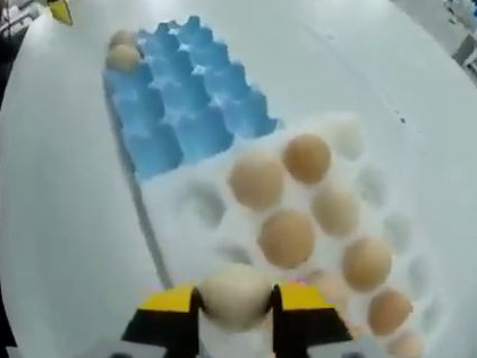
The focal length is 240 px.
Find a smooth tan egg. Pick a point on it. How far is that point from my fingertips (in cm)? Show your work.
Where the fingertips would meet: pixel (256, 272), depth ~ 12.8 cm
Smooth tan egg: pixel (257, 173), depth ~ 18.5 cm
Forward = object depth - fingertip depth = 18.5 - 12.8 = 5.7 cm
Right of the fingertips ~ 0.5 cm
Down from the fingertips ~ -5.7 cm
Total distance = sqrt(forward**2 + right**2 + down**2) = sqrt(5.7**2 + 0.5**2 + (-5.7)**2) = 8.1 cm
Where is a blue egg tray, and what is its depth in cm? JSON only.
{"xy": [181, 108], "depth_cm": 22.3}
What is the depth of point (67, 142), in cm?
22.6
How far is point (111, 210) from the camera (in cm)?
20.1
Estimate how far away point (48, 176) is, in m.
0.207
